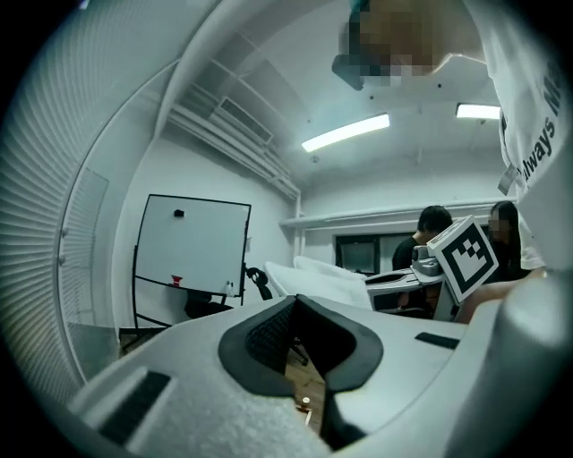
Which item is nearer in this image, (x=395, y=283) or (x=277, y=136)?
(x=395, y=283)

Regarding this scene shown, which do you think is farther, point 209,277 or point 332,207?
point 332,207

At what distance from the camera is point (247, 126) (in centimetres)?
153.5

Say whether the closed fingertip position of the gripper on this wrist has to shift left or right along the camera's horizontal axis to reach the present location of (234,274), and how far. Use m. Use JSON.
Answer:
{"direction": "left", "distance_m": 0.535}

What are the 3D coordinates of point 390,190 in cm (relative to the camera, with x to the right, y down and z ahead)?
(191.5, -79.4, 222.9)

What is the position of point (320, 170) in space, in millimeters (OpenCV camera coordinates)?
(679, -1453, 3053)

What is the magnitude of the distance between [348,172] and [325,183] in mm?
605

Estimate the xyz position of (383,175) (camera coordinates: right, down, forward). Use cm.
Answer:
(186.3, -112.4, 233.7)

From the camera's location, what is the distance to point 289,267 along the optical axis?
11.111 ft

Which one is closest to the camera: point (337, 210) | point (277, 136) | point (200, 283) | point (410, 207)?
point (200, 283)

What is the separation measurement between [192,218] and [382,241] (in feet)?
10.474

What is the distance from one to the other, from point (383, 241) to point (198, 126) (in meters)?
3.737

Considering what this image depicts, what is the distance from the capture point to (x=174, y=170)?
1.443 meters

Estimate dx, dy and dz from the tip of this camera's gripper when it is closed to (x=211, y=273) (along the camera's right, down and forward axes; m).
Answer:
(-0.740, 0.335, 1.001)

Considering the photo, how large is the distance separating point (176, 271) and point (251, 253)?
1.478m

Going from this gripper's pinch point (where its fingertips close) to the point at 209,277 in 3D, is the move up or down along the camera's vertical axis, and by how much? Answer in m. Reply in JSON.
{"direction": "down", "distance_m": 0.376}

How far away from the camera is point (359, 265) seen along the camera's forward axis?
108.80 inches

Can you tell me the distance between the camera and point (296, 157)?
271.2cm

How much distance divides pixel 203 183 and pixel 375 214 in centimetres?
274.4

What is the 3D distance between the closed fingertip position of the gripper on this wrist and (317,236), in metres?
3.065

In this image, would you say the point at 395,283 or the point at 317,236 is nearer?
the point at 395,283

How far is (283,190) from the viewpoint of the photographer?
116.31 inches

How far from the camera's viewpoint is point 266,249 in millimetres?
2789

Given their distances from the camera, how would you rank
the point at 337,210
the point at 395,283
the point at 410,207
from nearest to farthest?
the point at 395,283 → the point at 410,207 → the point at 337,210

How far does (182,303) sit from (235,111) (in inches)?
103.82

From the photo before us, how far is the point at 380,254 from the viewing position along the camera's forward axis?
2.496 metres

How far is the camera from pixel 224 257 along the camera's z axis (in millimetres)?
1168
